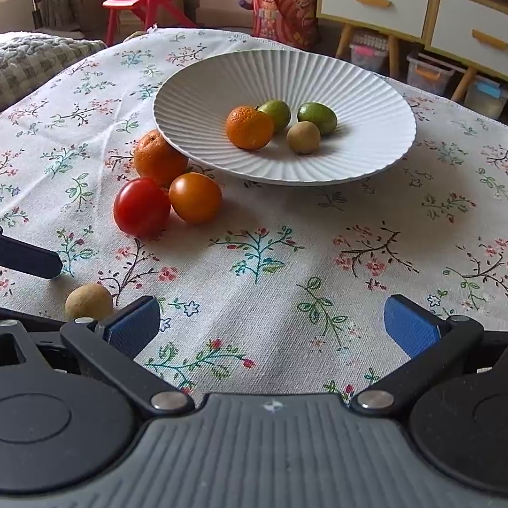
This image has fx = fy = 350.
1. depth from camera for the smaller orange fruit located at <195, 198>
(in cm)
21.0 cm
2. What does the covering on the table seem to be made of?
It seems to be made of woven fabric.
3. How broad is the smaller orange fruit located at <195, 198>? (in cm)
3.2 cm
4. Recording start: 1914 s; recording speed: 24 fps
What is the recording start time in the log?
The recording start time is 1914 s.
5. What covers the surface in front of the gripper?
A white cloth with a floral pattern
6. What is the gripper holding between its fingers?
The gripper isn't holding anything between its fingers.
